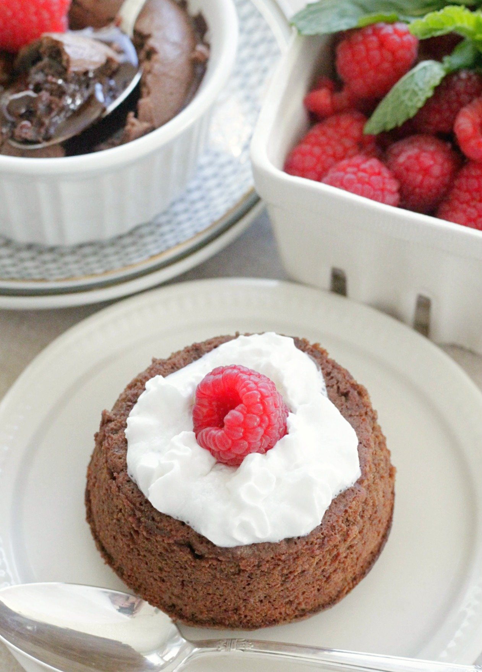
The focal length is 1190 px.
Camera-to-spoon bowl near column 95, row 100 range? I need it in metres. Format: JSON -> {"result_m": 0.346}
What's nearer the camera in this picture, the red raspberry near column 238, row 413 or the mint sprig near column 419, row 88? Format: JSON -> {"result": "red raspberry"}
Depth of the chocolate lava cake near column 239, row 567 from the viewer? I need it in metres. Format: JSON -> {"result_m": 0.290}
distance camera point column 398, row 378
I need it in metres. Format: JSON -> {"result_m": 0.351}
Work out how far point column 413, row 318 is from the camera's viewpoint. I need it in metres. Format: JSON -> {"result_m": 0.365}
What depth would a depth sensor at the camera report for point column 263, row 343? I need it in metres. Format: JSON -> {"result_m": 0.316}
